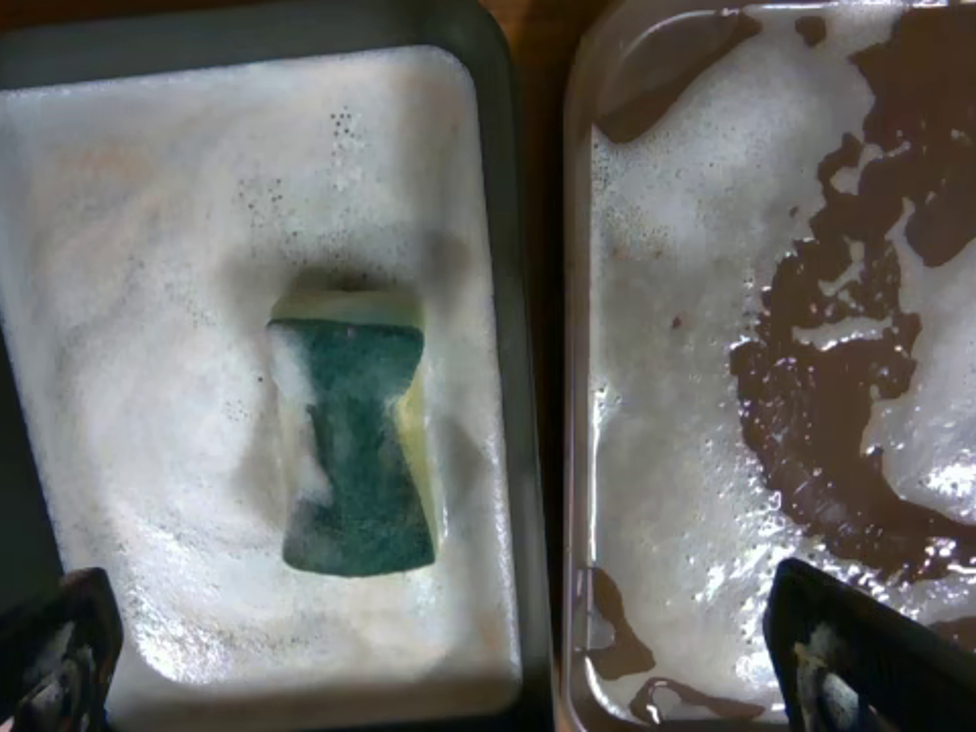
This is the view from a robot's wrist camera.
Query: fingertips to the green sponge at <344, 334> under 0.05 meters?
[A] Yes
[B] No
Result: B
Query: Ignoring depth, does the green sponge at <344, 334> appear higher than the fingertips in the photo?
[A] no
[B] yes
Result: B
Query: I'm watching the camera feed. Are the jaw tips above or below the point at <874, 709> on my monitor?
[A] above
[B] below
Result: A
